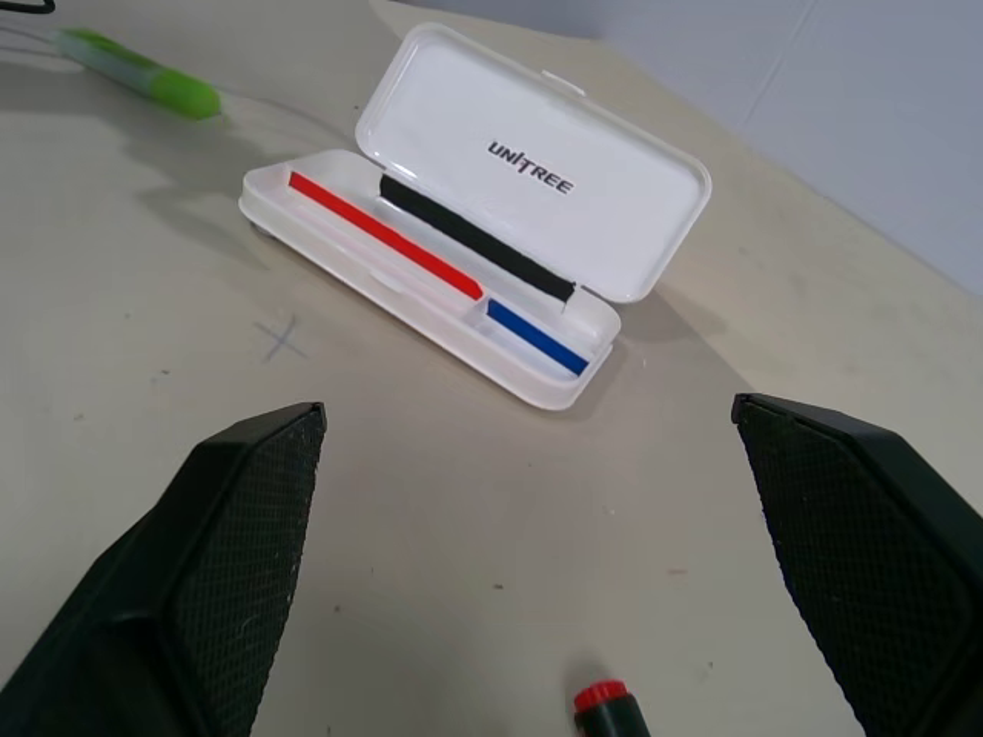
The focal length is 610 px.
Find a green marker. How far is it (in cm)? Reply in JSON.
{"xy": [142, 71], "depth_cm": 34.6}
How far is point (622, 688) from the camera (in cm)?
18.2
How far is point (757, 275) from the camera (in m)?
0.455
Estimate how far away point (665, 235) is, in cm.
28.3
